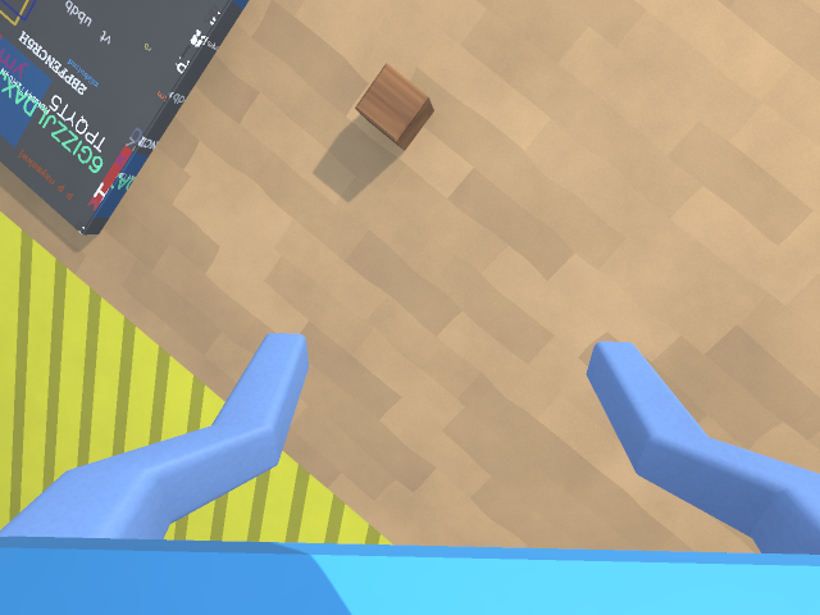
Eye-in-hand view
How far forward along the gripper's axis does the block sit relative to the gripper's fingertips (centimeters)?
14 cm.
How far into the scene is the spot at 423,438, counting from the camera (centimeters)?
26 cm.
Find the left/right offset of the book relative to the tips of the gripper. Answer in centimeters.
Left: 17 cm.
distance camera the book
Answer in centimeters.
24 cm.
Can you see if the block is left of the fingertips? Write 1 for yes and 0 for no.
1
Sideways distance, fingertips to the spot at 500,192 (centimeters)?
Right: 3 cm.
